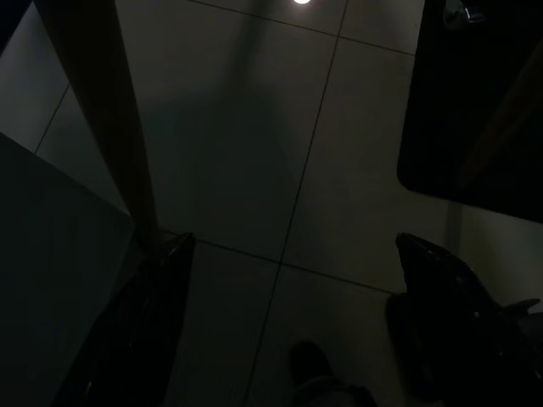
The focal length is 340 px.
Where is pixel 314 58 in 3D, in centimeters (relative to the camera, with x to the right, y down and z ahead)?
(10.0, -34.0, 79.0)

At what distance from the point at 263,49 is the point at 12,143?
0.611 meters

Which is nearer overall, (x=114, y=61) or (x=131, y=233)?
(x=114, y=61)

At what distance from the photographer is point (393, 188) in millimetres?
702

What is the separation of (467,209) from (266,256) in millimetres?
427

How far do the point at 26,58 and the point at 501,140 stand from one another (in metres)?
0.993

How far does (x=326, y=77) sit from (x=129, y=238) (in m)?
0.546

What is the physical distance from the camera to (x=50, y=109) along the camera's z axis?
2.406 ft

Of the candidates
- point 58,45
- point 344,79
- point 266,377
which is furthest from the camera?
point 344,79

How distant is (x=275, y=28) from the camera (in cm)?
81.0

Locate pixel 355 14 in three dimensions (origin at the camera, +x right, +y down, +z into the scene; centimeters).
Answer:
(20.5, -46.2, 82.0)

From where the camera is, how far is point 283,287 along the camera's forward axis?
636 mm

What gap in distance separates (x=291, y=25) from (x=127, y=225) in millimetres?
598

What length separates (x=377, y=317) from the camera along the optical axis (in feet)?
2.064

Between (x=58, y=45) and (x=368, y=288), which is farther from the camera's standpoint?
(x=368, y=288)

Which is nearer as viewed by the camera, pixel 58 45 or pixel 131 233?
pixel 58 45

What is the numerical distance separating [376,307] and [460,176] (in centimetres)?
32.0

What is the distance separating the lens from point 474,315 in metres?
0.072

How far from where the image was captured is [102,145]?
0.348m

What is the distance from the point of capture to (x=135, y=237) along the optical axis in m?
0.618

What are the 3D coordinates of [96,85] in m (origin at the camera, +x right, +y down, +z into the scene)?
(-0.144, -0.098, 0.277)

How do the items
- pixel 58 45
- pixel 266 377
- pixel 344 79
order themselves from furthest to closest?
pixel 344 79
pixel 266 377
pixel 58 45

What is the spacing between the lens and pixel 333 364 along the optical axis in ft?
1.979
